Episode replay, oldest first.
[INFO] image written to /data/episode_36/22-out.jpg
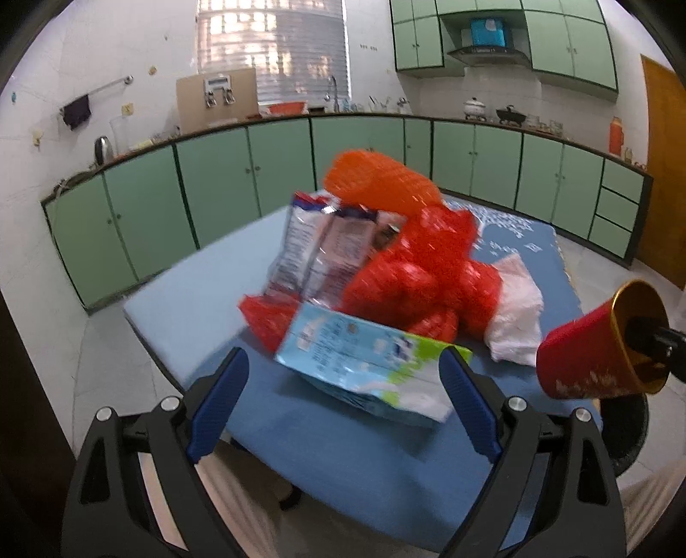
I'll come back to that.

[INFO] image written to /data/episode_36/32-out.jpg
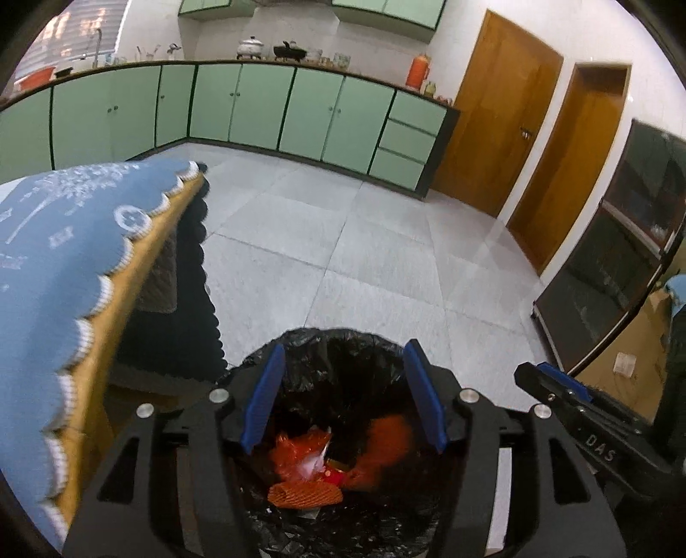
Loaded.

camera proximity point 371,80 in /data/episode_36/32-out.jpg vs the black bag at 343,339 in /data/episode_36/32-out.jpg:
The black bag at 343,339 in /data/episode_36/32-out.jpg.
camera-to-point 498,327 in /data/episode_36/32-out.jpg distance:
102 centimetres.
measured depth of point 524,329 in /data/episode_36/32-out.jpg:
106 centimetres.
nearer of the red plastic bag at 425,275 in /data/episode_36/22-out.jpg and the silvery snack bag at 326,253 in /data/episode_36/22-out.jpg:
The red plastic bag.
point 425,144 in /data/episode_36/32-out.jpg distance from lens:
164 centimetres.
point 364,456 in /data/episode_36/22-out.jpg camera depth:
13 centimetres.
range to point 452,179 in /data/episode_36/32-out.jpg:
225 centimetres.
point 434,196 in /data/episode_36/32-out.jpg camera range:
214 centimetres.
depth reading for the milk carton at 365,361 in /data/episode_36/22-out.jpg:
16 centimetres.
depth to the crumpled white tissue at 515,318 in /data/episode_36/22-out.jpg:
17 centimetres.
